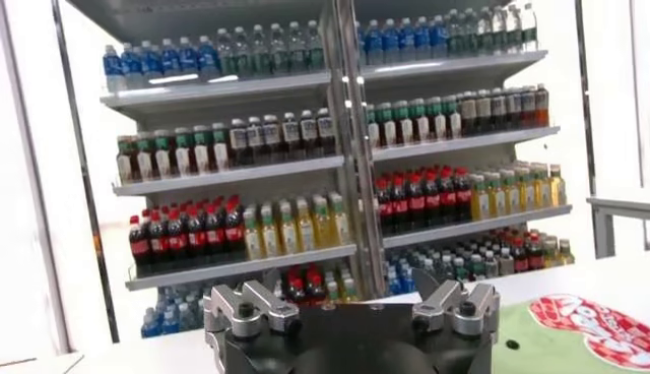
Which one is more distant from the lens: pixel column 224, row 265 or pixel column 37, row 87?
Pixel column 37, row 87.
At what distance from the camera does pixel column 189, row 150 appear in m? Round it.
1.3 metres.
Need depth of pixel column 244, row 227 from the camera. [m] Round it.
1.3 metres.
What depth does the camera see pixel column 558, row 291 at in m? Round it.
0.6 metres.
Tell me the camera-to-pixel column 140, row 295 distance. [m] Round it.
1.7 metres.
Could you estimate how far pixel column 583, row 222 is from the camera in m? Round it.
2.1 metres.
